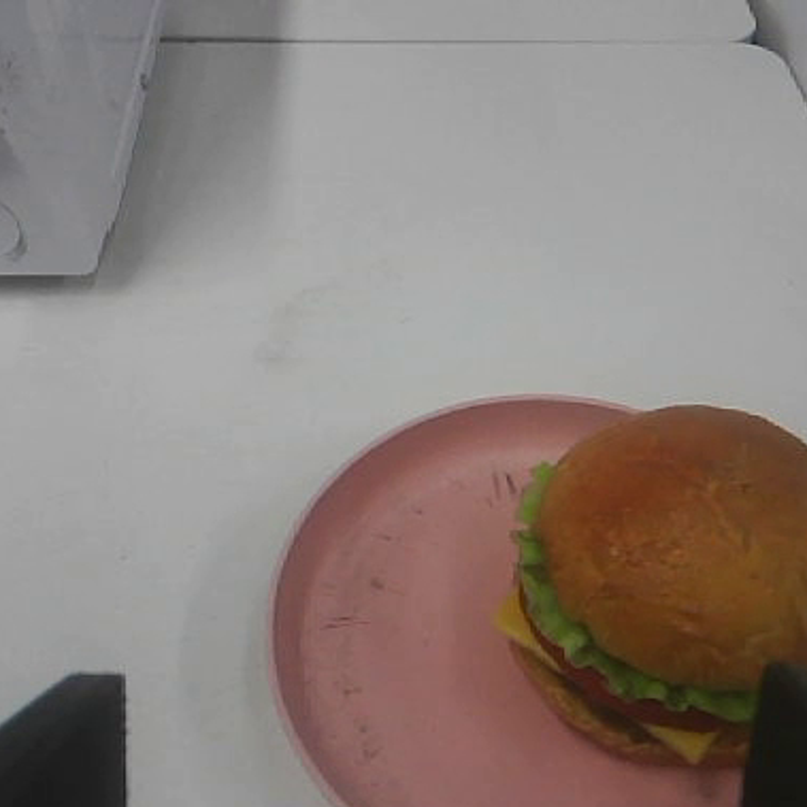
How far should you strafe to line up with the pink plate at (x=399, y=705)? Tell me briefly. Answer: 0.009 meters left.
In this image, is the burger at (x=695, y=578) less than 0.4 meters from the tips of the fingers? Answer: Yes
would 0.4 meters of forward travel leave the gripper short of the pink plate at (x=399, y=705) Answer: No
